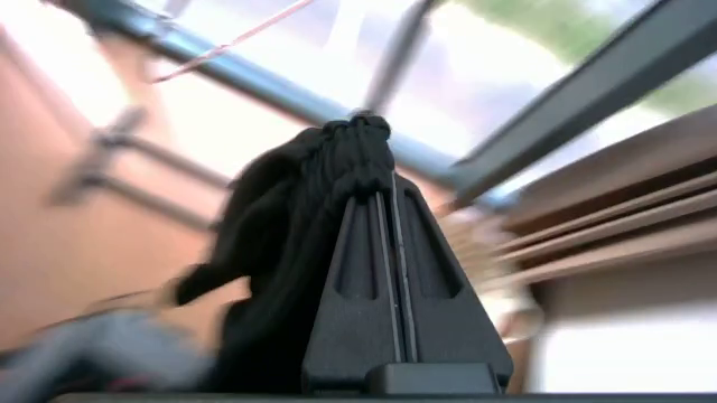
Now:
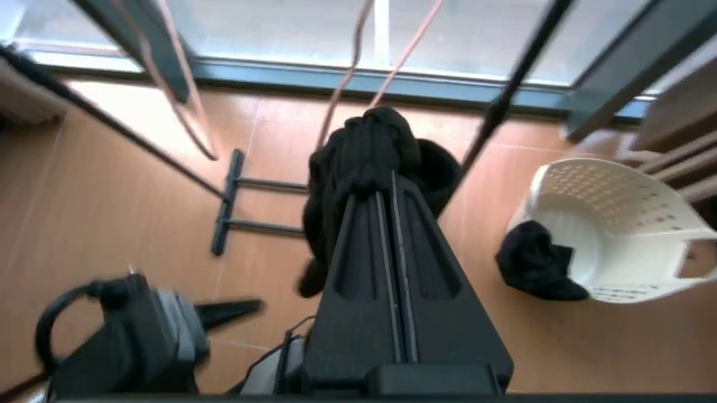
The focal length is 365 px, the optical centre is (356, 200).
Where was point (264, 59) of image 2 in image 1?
[201, 33]
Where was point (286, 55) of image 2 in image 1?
[224, 37]
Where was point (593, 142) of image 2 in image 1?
[470, 214]
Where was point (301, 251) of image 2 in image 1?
[168, 229]
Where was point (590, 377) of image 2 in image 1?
out of view
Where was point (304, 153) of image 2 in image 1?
[208, 135]
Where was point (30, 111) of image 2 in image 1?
out of view
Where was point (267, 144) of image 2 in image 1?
[172, 113]
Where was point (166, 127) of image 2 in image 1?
[63, 54]
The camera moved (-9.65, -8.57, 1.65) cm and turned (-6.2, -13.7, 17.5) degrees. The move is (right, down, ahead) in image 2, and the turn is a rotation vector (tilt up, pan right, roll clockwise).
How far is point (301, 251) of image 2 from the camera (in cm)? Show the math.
Same point in image 1: (168, 229)
Lens distortion: small
Without the rotation = (168, 229) rotated by (6.2, 13.7, -17.5) degrees = (278, 227)
Shift in y = 227 - 251 = -24 px
Pixels from centre = 227 - 200 = 27 px
Depth = (focal length * move down - pixels from centre * move ahead) / shift = (365 * (-8.57) - 27 * 1.65) / (-24) = (-3128.05 - 44.55) / (-24) = -3172.6 / (-24) = 132.2 cm
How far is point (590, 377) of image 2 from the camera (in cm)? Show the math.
Same point in image 1: out of view, so can't triangulate
Estimated depth: about 114.5 cm
